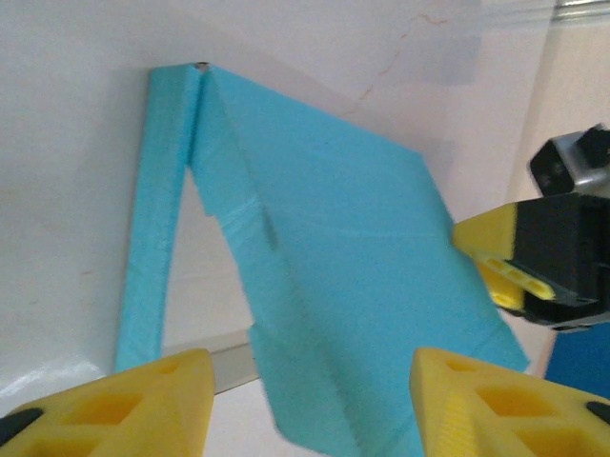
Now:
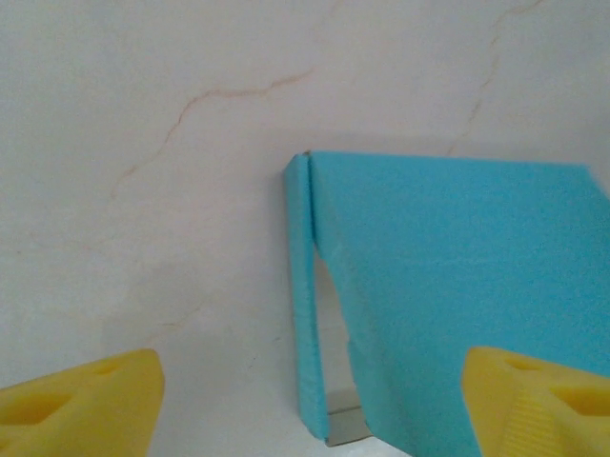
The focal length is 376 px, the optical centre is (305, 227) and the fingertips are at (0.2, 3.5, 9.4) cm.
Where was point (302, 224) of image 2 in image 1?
[178, 143]
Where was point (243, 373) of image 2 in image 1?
[19, 310]
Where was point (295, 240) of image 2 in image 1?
[157, 157]
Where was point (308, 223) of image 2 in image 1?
[186, 144]
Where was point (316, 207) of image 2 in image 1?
[202, 129]
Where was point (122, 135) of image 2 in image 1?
out of view
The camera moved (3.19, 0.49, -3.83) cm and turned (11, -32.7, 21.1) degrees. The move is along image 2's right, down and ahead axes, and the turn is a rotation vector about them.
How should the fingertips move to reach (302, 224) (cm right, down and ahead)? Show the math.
Same point in image 1: (178, 143)
Lens distortion: small
Corrected for the turn = (178, 143) rotated by (-11, 32.7, -21.1) degrees = (388, 228)
Disparity in x = 388 - 302 = 86 px
Pixels from centre = 388 - 305 = 83 px
Depth = (focal length * move right - pixels from centre * move ahead) / disparity = (376 * 3.19 - 83 * (-3.83)) / 86 = (1199.44 - (-317.89)) / 86 = 1517.33 / 86 = 17.6 cm
Right of the camera = (x - centre x) * depth / focal length = (302 - 305) * 17.6 / 376 = -0.1 cm
Down from the camera = (y - centre y) * depth / focal length = (224 - 227) * 17.6 / 376 = -0.1 cm
From the fingertips = (right, down, depth) - fingertips = (-0.1, -0.1, 17.6) - (0.2, 3.5, 9.4) = (-0.3, -3.6, 8.2) cm
Is that point where the fingertips would close? no
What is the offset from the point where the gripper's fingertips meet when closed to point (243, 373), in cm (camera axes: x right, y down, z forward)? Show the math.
Same point in image 1: (19, 310)
Lens distortion: small
Corrected for the turn = (19, 310) rotated by (-11, 32.7, -21.1) degrees = (315, 417)
Disparity in x = 315 - 243 = 72 px
Pixels from centre = 315 - 305 = 10 px
Depth = (focal length * move right - pixels from centre * move ahead) / disparity = (376 * 3.19 - 10 * (-3.83)) / 72 = (1199.44 - (-38.3)) / 72 = 1237.74 / 72 = 17.2 cm
Right of the camera = (x - centre x) * depth / focal length = (243 - 305) * 17.2 / 376 = -2.8 cm
Down from the camera = (y - centre y) * depth / focal length = (373 - 227) * 17.2 / 376 = 6.7 cm
From the fingertips = (right, down, depth) - fingertips = (-2.8, 6.7, 17.2) - (0.2, 3.5, 9.4) = (-3.0, 3.2, 7.8) cm
Is that point where the fingertips would close? no
